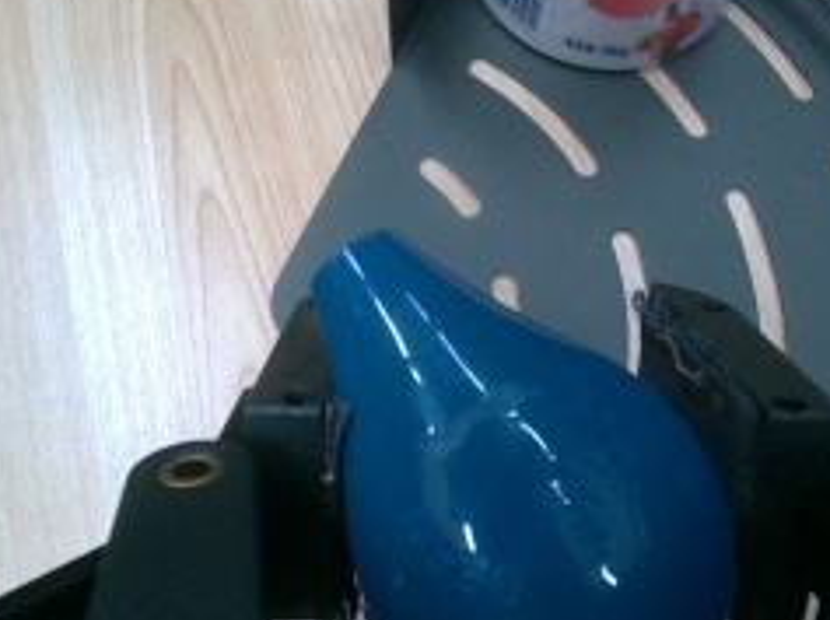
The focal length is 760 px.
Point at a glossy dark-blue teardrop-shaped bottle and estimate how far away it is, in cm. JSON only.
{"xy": [541, 523], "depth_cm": 7.0}
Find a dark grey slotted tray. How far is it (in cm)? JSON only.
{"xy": [541, 232], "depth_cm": 23.9}
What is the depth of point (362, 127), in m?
0.249
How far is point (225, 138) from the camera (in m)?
0.248
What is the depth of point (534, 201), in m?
0.242
